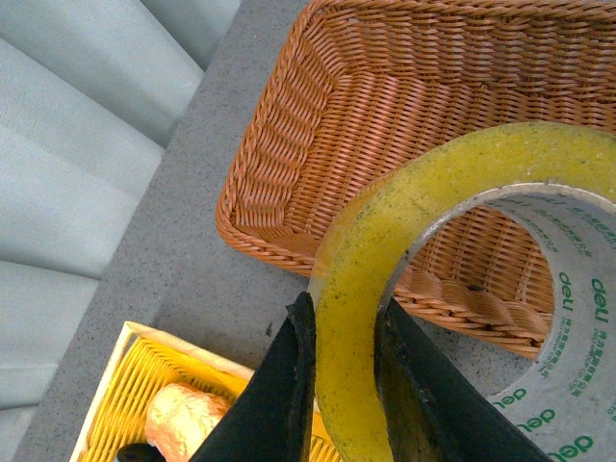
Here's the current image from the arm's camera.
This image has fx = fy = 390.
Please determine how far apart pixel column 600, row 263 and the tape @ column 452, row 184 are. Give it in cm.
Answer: 6.5 centimetres
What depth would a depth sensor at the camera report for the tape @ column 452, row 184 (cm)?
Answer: 9.0 centimetres
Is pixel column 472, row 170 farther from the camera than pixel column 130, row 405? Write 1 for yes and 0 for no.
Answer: 0
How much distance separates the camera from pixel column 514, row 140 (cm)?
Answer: 9.0 centimetres
